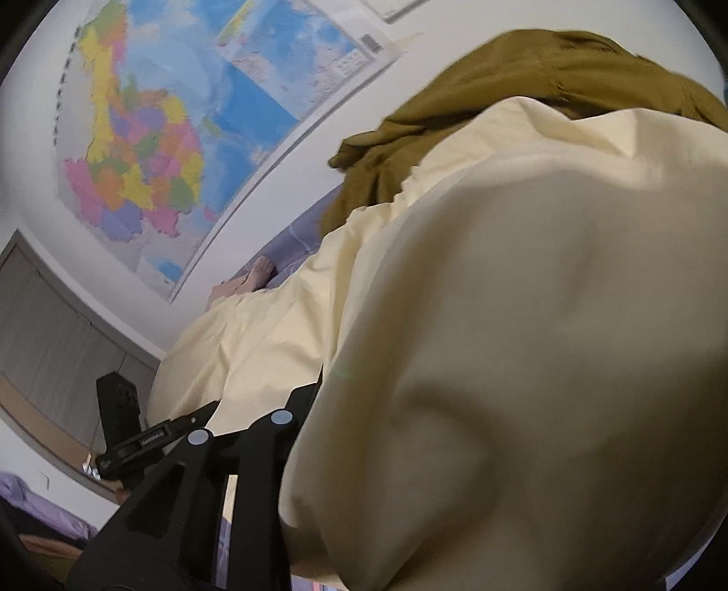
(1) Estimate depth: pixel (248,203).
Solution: 44.2 cm
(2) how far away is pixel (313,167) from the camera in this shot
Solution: 37.8 cm
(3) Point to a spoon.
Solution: not in the image
